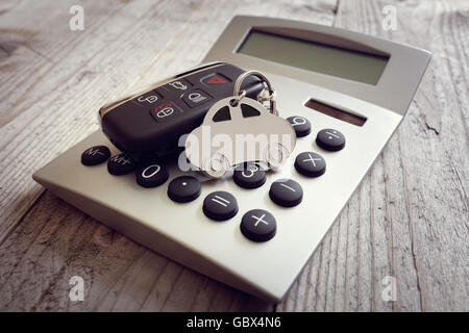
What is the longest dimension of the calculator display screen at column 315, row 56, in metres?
0.081
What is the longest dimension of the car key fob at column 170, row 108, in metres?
0.067
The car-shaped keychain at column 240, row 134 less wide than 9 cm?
Yes.
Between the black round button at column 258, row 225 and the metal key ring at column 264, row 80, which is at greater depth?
metal key ring
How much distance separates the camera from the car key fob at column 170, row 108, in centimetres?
26.4
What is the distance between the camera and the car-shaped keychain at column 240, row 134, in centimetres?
27.1
